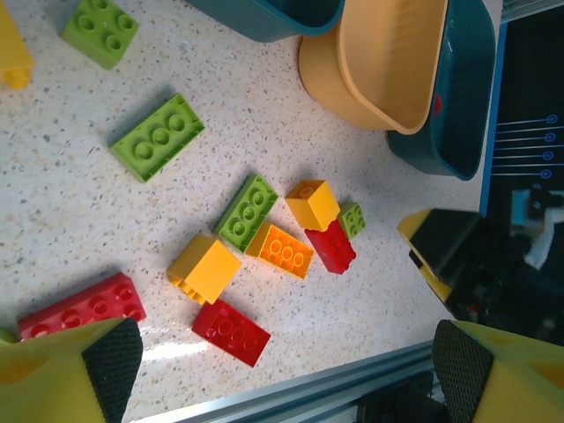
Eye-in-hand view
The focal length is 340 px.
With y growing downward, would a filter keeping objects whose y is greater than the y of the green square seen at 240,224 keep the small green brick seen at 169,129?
no
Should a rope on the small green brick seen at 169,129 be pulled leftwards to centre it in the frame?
no
